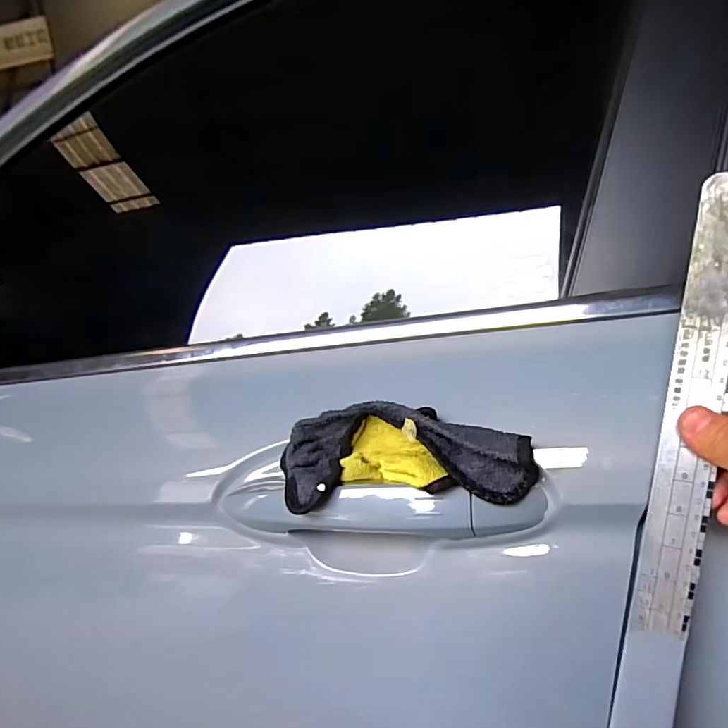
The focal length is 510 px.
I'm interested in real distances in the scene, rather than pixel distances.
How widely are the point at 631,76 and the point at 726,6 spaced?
0.076 meters

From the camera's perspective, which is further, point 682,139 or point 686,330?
point 682,139

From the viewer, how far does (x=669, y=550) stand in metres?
0.273

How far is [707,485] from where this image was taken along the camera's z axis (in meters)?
0.271

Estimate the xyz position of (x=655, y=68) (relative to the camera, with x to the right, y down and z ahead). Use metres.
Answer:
(0.219, -0.208, 0.414)

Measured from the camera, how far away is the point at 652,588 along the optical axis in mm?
274

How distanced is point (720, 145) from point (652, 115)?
53 mm

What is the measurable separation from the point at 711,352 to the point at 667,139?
0.633 ft

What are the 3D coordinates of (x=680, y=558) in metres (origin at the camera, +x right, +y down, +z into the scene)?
(0.186, 0.117, 0.270)

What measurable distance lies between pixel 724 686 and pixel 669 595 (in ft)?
0.330

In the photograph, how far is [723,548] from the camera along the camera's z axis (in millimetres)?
298

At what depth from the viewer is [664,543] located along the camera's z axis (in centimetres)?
27.5

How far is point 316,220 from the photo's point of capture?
48.95 inches

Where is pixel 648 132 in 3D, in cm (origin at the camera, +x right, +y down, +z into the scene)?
(21.2, -16.1, 40.3)

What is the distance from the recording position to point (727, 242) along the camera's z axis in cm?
28.7

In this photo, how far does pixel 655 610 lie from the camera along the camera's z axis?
0.890 feet

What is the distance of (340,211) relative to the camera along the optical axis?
1.220 m

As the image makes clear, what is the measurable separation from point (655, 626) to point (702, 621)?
6.1 cm

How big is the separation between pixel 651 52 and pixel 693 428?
0.998 feet
